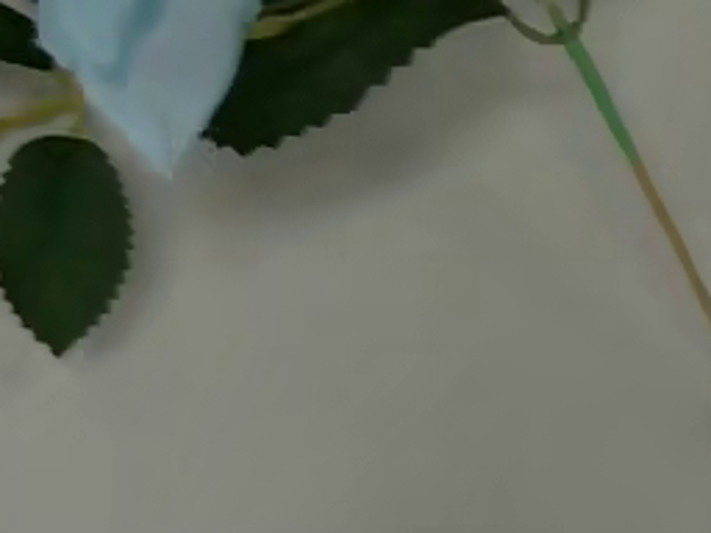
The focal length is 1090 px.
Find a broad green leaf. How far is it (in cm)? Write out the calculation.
Location: (59, 223)
Edges: (62, 137), (62, 353)
Size in pixels = 353 - 137 = 216 px
Actual size ≈ 4.6 cm
Depth = focal length · actual size / size in pixels = 1090 · 4.6 / 216 = 23.2 cm
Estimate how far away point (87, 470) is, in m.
0.250
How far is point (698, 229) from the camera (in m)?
0.296
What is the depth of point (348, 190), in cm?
26.6
